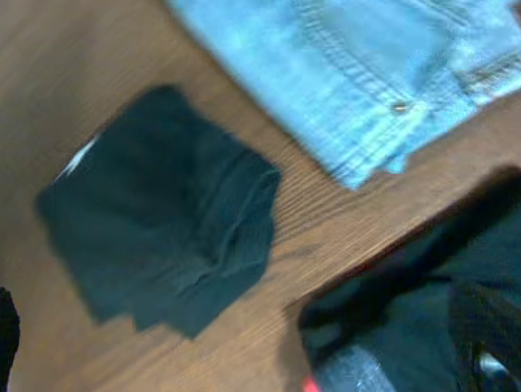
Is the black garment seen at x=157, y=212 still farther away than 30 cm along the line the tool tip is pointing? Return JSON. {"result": false}
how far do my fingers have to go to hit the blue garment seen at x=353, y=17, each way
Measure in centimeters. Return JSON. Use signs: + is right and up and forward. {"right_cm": 8.2, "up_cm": 4.3, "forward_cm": 19.4}
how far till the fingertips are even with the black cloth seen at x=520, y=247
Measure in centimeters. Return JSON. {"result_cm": 11.8}
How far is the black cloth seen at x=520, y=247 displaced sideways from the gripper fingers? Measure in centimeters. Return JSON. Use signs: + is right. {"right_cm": 16.8}
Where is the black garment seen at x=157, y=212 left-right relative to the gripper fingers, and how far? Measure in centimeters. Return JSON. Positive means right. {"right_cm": -4.1}
